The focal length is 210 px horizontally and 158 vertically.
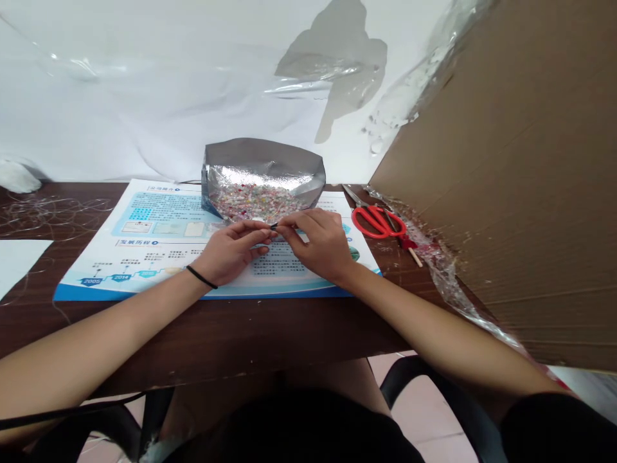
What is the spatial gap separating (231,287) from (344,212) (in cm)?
27.7

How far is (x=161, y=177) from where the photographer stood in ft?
1.070

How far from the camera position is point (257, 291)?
0.844 ft

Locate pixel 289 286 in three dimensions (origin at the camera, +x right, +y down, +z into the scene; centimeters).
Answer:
(-2.7, 9.8, 27.7)

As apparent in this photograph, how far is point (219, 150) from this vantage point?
0.333m

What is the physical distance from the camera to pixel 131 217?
0.956ft

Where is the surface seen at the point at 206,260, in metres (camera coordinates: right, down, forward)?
(-0.115, 0.044, 0.218)

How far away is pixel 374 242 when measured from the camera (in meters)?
0.381

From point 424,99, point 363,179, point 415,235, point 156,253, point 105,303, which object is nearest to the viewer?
point 105,303

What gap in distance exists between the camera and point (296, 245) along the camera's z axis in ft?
0.811

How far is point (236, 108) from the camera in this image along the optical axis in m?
0.282

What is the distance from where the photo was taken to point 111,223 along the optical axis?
10.76 inches

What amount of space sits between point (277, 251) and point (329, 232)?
0.392ft

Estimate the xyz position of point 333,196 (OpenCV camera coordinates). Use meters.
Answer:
(0.051, -0.097, 0.445)

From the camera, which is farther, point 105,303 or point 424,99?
point 424,99

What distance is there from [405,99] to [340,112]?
0.096 metres

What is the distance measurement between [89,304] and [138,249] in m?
0.101

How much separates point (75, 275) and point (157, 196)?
7.87 inches

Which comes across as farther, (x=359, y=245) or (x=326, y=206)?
(x=326, y=206)

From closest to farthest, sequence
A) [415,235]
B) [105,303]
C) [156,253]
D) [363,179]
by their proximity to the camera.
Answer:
1. [105,303]
2. [156,253]
3. [415,235]
4. [363,179]

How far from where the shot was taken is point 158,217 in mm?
306

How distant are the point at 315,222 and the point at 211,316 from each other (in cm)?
19.4

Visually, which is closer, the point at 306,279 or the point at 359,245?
the point at 306,279
